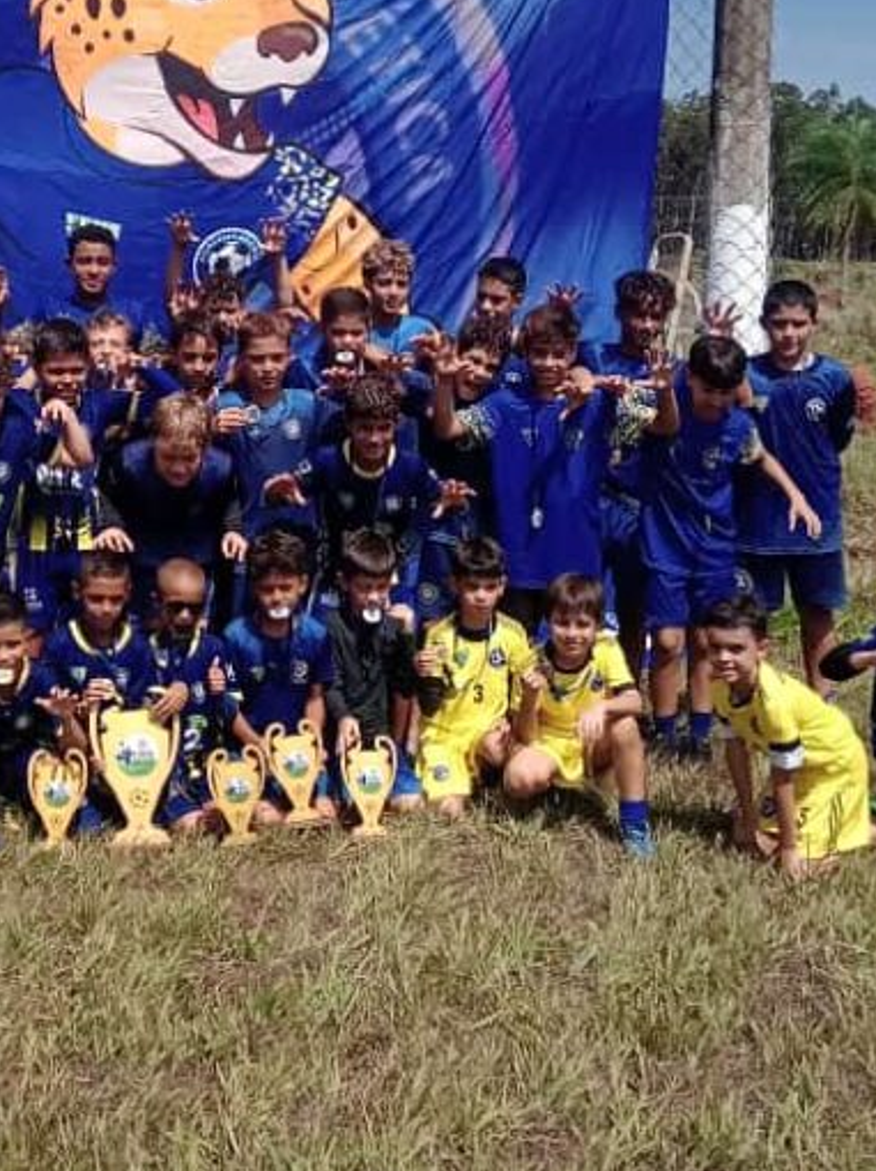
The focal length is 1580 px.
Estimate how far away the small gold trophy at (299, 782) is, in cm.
529.7
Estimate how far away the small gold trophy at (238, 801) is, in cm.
521.1
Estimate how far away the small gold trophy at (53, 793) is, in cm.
509.0
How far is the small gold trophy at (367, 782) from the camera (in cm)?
523.0
